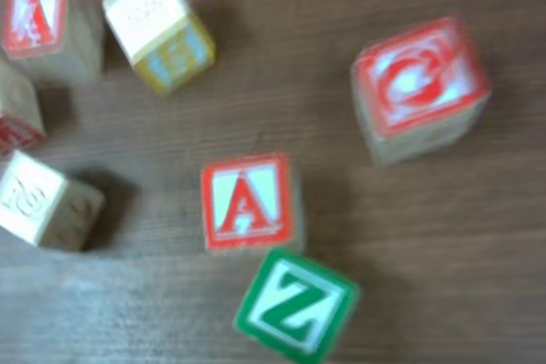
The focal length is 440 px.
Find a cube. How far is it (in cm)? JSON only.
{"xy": [422, 87], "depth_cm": 14.0}
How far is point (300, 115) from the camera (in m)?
0.183
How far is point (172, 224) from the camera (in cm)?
19.3
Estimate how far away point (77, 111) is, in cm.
21.7
